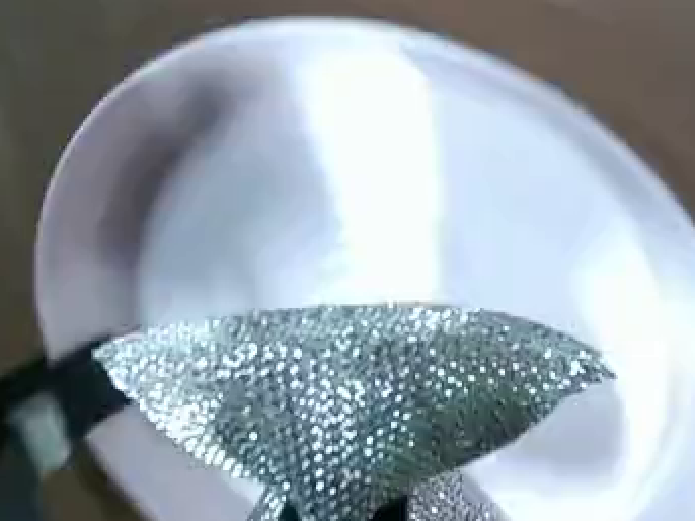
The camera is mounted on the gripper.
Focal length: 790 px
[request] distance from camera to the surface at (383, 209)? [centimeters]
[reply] About 19.8 cm from the camera.
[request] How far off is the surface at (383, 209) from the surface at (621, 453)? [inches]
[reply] About 3.5 in.
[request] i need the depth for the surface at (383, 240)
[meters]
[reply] It's 0.203 m away.
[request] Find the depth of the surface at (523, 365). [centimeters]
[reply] Close to 12.9 cm.
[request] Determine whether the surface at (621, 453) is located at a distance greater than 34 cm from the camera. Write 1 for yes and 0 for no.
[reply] 0
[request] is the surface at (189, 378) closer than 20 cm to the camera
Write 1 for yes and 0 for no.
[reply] 1
